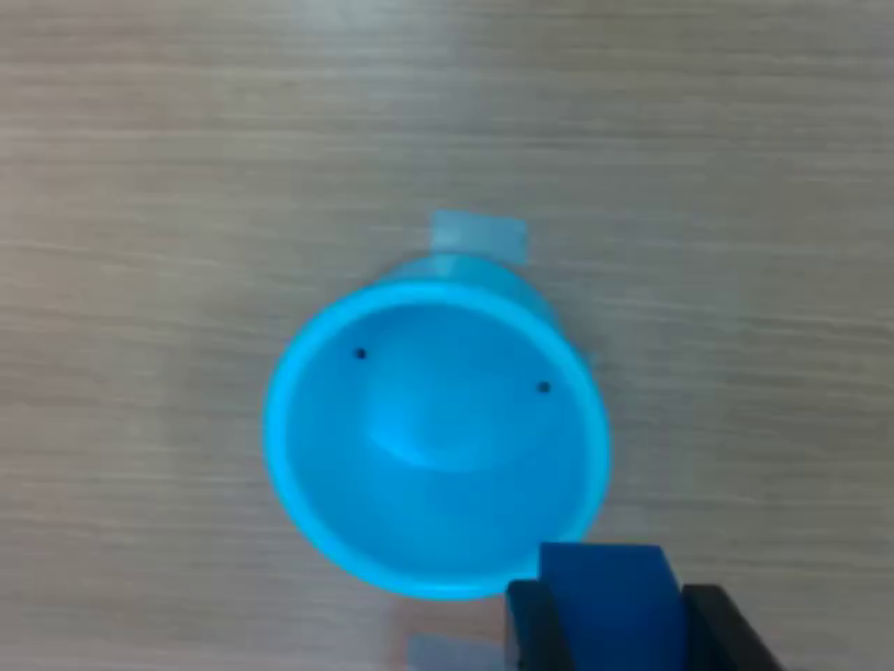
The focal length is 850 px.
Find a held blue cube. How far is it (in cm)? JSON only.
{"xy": [611, 608], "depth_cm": 15.8}
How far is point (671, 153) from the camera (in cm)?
28.3
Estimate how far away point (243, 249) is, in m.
0.307
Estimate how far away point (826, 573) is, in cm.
32.7
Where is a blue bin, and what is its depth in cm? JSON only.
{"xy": [436, 435], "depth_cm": 31.5}
